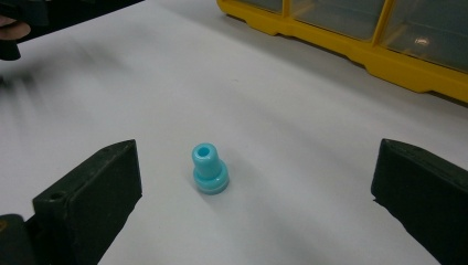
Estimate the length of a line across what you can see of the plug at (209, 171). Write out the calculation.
True size ≈ 3.8 cm
Edges: (196, 145), (219, 191)
Size in the image = √((219 - 196)² + (191 - 145)²) = 51 px
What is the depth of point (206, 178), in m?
0.168
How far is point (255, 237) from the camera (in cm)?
15.4
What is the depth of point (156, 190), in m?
0.186
